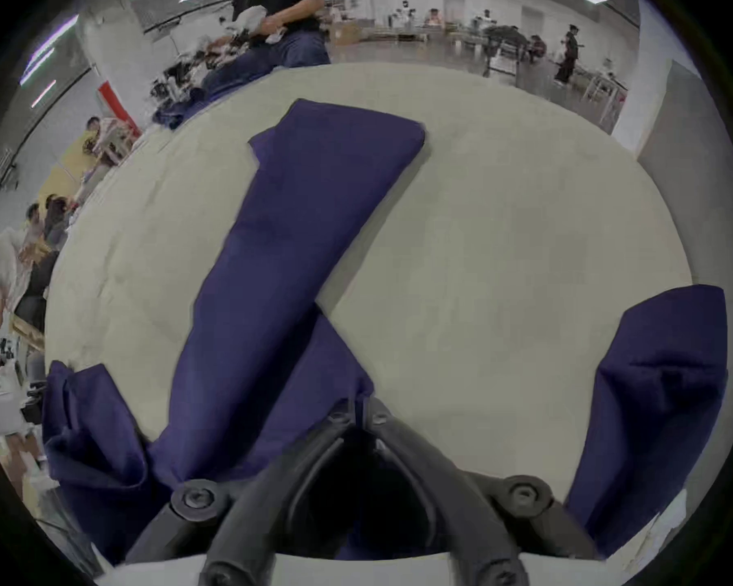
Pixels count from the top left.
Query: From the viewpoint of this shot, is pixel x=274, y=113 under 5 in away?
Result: No.
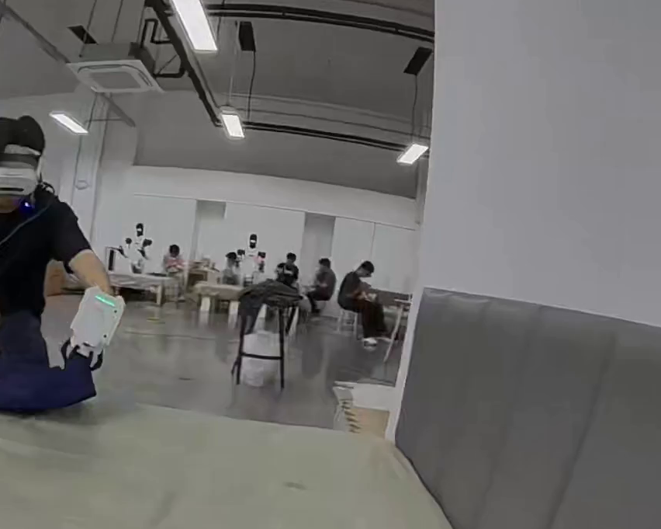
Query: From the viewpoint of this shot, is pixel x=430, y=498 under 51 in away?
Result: Yes.
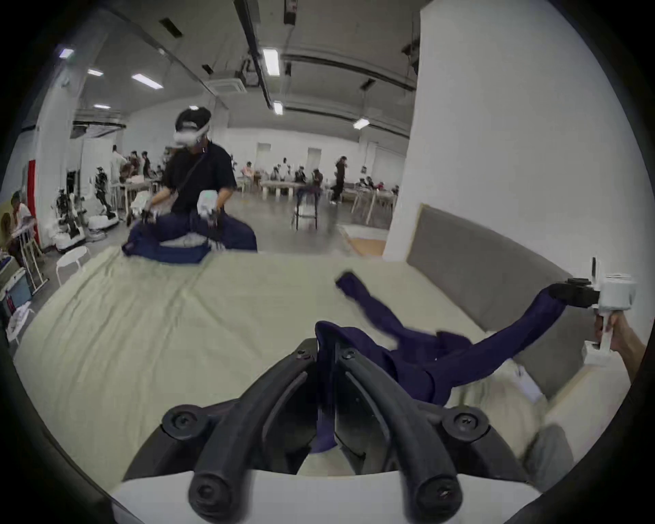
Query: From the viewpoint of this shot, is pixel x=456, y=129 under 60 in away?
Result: Yes.
